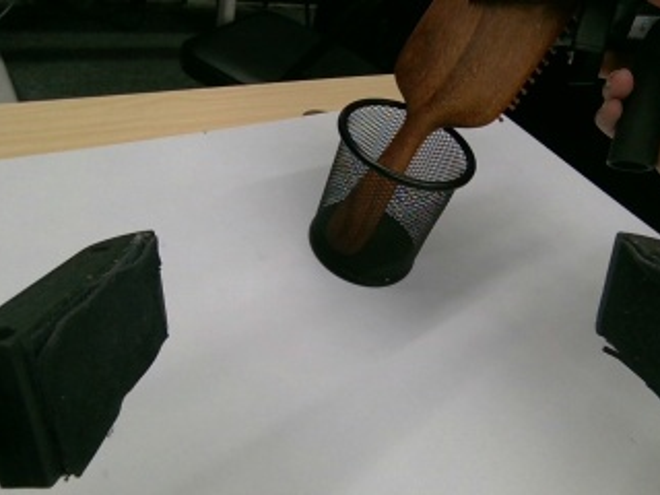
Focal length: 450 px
- the spot at pixel x=172, y=170/the spot at pixel x=38, y=190 farther from lens: The spot at pixel x=172, y=170
- camera range gap the spot at pixel x=7, y=54 over the spot at pixel x=539, y=376: 1161 millimeters
- the spot at pixel x=97, y=326 or the spot at pixel x=409, y=155 farther away: The spot at pixel x=409, y=155
- lens-to-spot at pixel x=562, y=382 distance: 302 millimeters
- Euclidean distance the spot at pixel x=172, y=170 to the spot at pixel x=409, y=155: 181 millimeters
